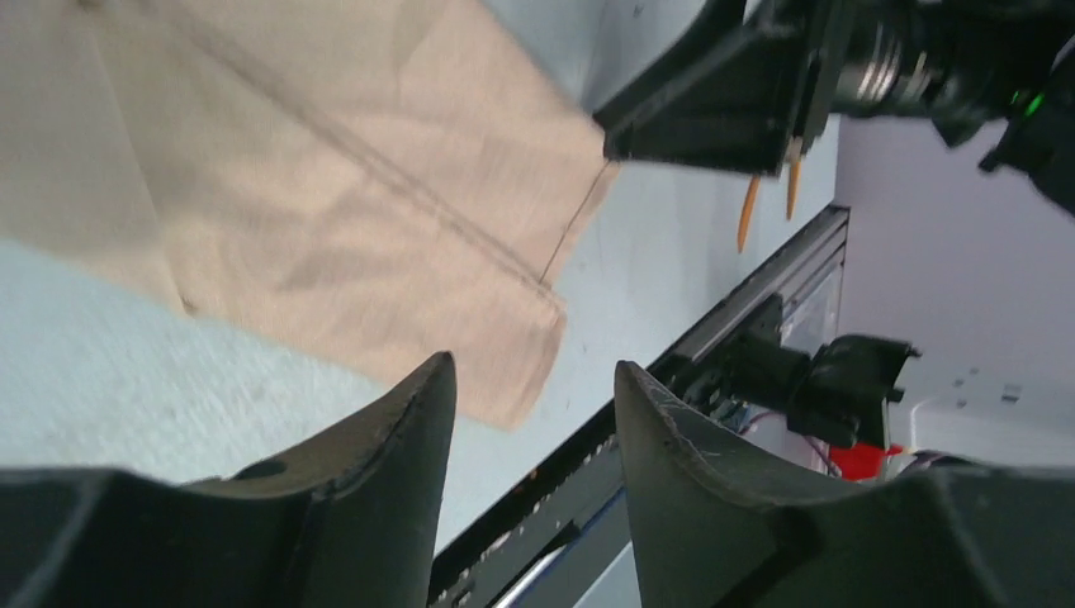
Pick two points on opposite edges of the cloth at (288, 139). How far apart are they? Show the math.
Real size ≈ 22.5 cm
Opposite edges: (108, 73), (571, 244)
Size in pixels = sqrt((571 - 108)^2 + (244 - 73)^2) = 494 px
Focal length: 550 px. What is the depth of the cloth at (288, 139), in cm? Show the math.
Depth = focal length * real size / size in pixels = 550 * 22.5 / 494 = 25.1 cm
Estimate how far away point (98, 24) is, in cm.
16.1
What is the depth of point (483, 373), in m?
0.302
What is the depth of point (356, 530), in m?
0.069
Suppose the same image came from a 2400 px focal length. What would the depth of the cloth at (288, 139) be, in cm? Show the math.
Depth = focal length * real size / size in pixels = 2400 * 22.5 / 494 = 109.3 cm
